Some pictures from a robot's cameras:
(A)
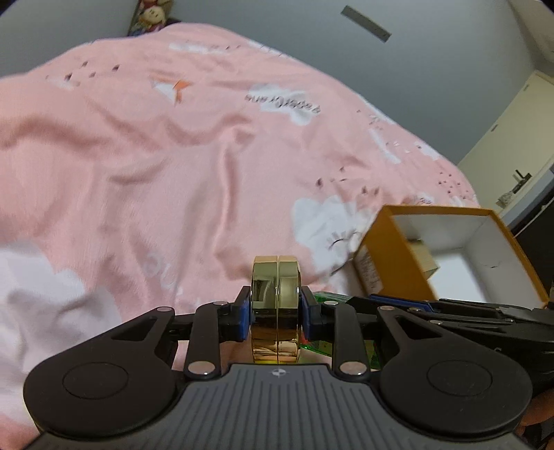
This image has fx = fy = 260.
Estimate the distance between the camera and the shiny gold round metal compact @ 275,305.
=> About 131 millimeters
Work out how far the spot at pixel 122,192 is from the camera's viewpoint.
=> About 169 millimeters
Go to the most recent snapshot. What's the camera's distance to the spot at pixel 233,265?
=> About 238 millimeters
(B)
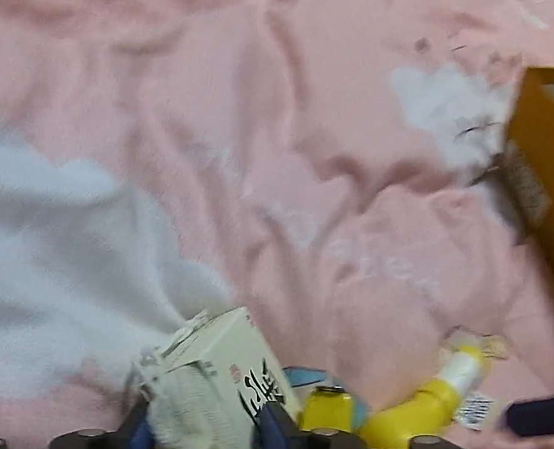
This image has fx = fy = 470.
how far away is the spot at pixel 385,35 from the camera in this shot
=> About 360 millimeters
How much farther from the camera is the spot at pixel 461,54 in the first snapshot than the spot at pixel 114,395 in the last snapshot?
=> 1309 millimeters
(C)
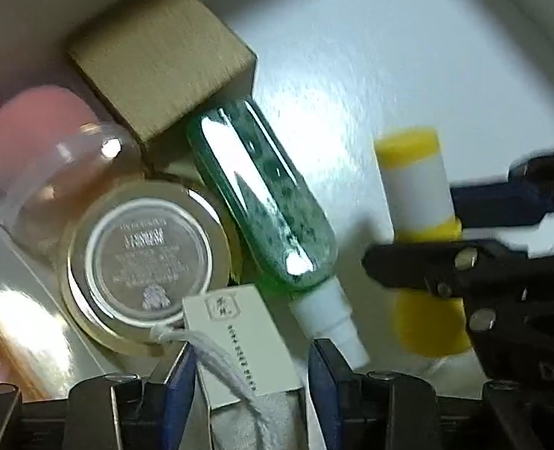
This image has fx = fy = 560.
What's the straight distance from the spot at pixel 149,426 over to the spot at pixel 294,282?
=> About 111 millimeters
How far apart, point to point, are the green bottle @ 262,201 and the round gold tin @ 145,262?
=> About 54 millimeters
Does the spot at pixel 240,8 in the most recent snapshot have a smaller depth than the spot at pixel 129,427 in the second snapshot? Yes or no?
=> No
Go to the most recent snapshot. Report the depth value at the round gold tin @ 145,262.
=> About 220 millimeters
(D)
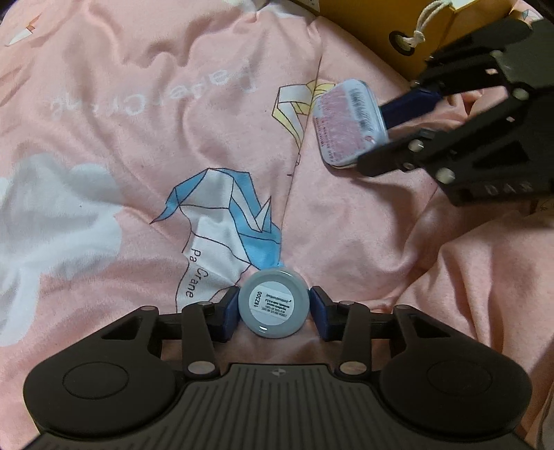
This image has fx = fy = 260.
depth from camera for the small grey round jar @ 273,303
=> About 137 millimeters
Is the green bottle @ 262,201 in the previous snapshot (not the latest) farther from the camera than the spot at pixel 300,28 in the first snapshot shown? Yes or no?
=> No
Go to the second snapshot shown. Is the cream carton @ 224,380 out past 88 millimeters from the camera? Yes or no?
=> Yes
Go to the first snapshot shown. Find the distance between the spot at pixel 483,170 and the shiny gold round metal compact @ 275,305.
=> About 2828 millimeters
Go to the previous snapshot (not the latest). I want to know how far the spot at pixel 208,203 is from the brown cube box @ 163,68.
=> About 59 millimeters
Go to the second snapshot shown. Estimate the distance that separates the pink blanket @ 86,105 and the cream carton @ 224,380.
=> About 133 millimeters
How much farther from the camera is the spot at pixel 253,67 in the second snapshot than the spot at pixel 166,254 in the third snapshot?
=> 57 millimeters
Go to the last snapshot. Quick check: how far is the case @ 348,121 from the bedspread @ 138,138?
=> About 137 millimeters
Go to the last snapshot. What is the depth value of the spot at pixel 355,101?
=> About 145 millimeters
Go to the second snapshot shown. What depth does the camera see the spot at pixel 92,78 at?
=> About 200 millimeters
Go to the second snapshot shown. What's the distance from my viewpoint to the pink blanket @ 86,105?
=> About 189 millimeters
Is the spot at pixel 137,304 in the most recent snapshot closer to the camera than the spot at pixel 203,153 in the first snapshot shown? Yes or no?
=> Yes
